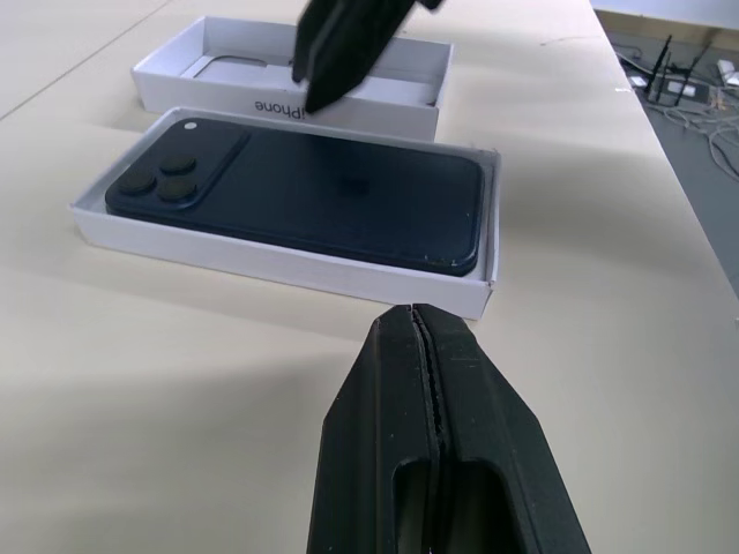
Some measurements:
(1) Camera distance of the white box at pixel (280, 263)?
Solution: Approx. 0.174m.
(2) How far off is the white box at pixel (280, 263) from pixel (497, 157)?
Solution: Approx. 0.117m.
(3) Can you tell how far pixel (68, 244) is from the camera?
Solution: Approx. 0.197m.
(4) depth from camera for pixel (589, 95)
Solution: Approx. 0.323m.
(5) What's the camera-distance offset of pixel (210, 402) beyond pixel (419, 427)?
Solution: Approx. 0.087m.
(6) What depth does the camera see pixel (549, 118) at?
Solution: Approx. 0.294m.
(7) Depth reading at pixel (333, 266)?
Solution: Approx. 0.169m.
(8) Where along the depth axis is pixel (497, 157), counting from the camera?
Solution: Approx. 0.218m.
